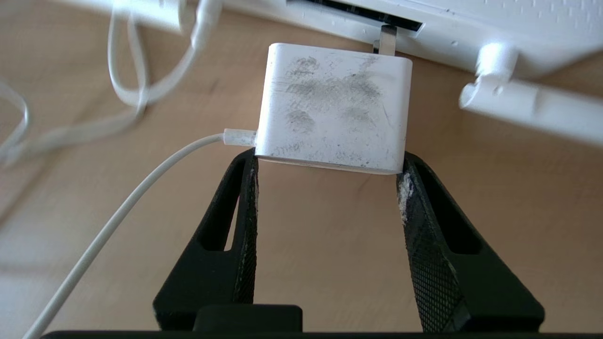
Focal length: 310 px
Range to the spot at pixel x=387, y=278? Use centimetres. About 14.7 centimetres.
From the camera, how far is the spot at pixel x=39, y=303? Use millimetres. About 158 millimetres.
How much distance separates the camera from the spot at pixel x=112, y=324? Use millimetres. About 153 millimetres.
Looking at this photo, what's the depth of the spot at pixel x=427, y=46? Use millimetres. About 147 millimetres.
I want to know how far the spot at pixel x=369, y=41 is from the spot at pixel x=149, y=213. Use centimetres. About 14.5 centimetres.
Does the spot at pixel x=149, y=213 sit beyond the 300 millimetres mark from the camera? No.
